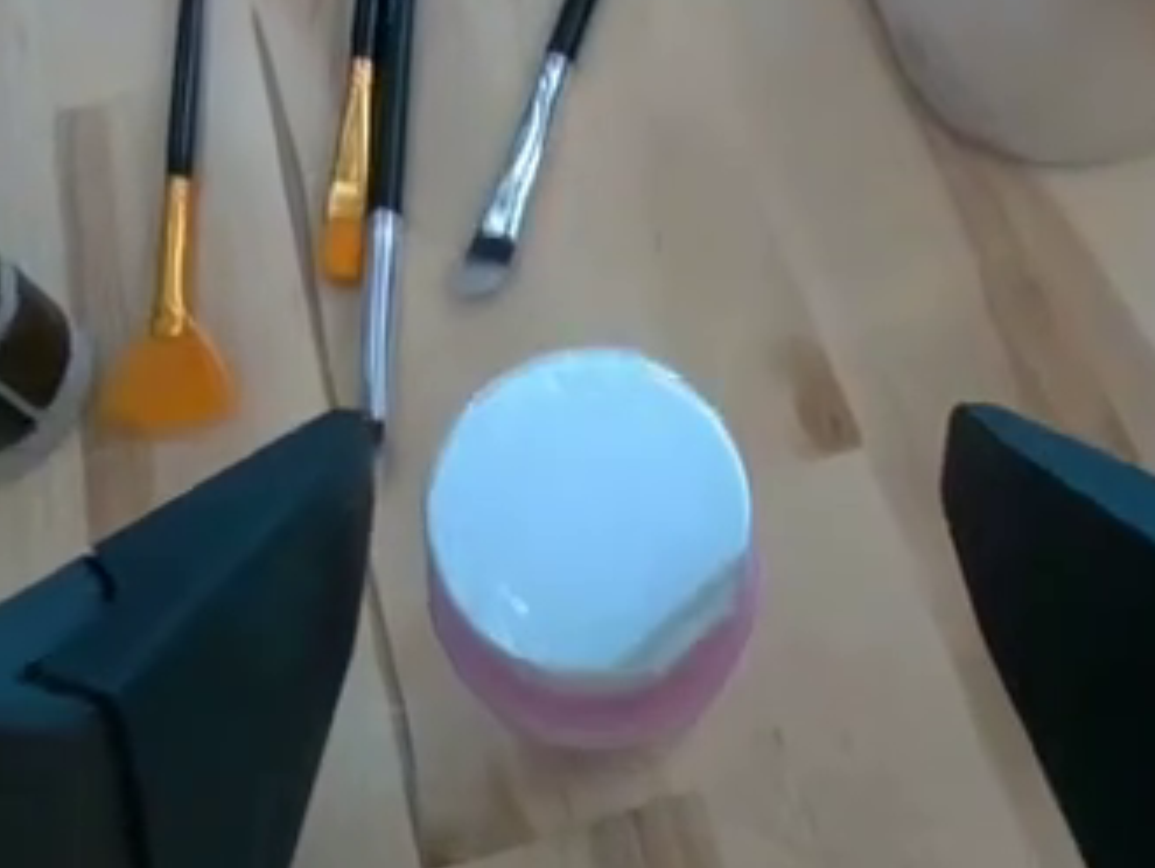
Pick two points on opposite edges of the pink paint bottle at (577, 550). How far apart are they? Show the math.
Actual size ~ 2.6 cm
Edge pixels: (427, 558), (752, 542)
Apparent size = sqrt((752 - 427)**2 + (558 - 542)**2) = 325 px
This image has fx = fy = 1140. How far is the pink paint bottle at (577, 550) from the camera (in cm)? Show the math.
Depth = focal length * actual size / apparent size = 1140 * 2.6 / 325 = 9.1 cm
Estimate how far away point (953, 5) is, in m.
0.225
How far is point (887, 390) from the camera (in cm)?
19.8
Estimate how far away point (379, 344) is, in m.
0.201
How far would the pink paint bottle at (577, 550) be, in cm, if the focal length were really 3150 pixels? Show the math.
Depth = focal length * actual size / apparent size = 3150 * 2.6 / 325 = 25.2 cm
